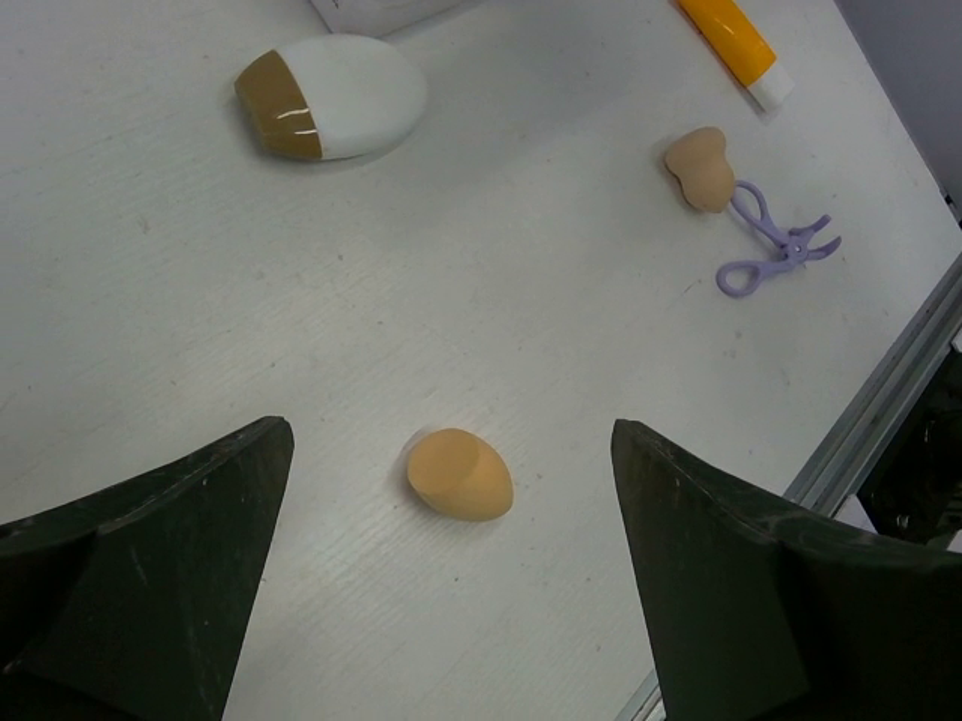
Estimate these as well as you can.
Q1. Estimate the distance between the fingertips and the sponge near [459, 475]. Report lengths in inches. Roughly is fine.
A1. That's about 5 inches.

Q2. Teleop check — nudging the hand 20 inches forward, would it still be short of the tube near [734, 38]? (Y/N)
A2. N.

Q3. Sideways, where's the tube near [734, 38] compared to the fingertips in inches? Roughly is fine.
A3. 8 inches right to line up with the tube near [734, 38].

